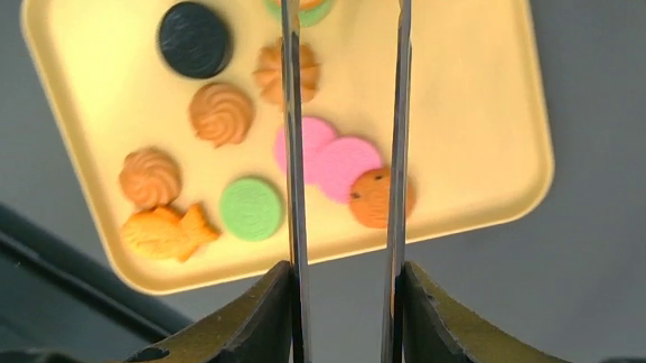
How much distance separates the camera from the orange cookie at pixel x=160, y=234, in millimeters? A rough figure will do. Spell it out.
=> two hundred ninety-three millimetres
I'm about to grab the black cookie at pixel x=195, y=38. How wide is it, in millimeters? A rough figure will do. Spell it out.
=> forty-seven millimetres
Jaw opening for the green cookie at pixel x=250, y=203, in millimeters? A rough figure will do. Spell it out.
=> forty-three millimetres
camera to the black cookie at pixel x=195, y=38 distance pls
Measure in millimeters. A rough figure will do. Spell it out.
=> two hundred sixty-seven millimetres
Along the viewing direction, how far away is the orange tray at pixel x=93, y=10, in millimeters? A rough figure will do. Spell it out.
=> two hundred eighty millimetres
